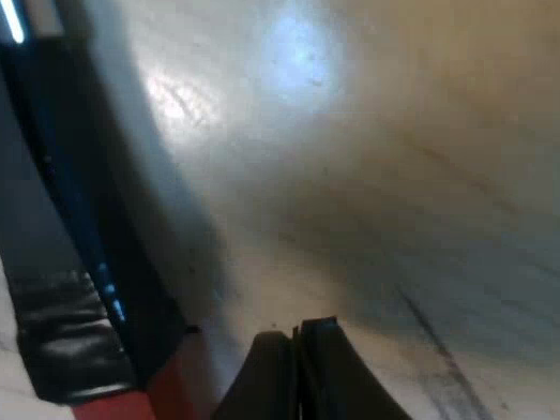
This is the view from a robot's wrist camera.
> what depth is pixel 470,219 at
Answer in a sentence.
Relative to the camera, pixel 470,219 sits at a depth of 134 mm.
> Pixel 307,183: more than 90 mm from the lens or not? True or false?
true
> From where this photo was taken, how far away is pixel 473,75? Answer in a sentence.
From the lens, pixel 473,75 is about 125 mm away.
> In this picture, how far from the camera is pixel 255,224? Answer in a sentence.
The picture puts pixel 255,224 at a depth of 143 mm.
